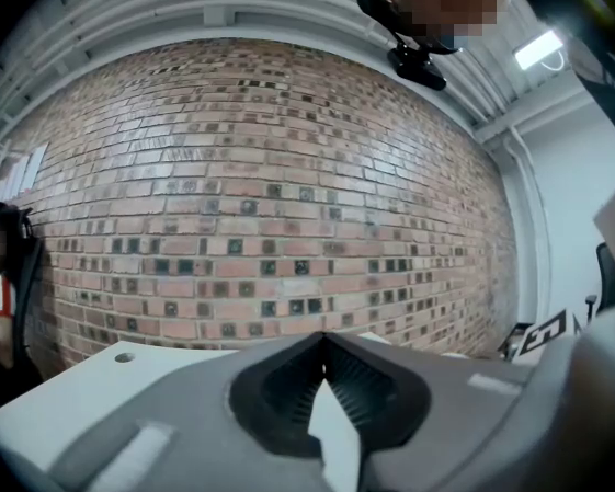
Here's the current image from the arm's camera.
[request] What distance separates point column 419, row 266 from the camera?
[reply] 57.8 centimeters
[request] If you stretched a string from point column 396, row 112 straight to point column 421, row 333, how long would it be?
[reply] 112.8 centimeters
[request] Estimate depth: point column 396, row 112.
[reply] 69.7 centimeters
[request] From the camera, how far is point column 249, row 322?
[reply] 40.6 centimeters
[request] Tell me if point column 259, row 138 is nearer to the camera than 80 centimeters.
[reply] yes
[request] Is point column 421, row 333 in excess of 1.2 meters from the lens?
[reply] no
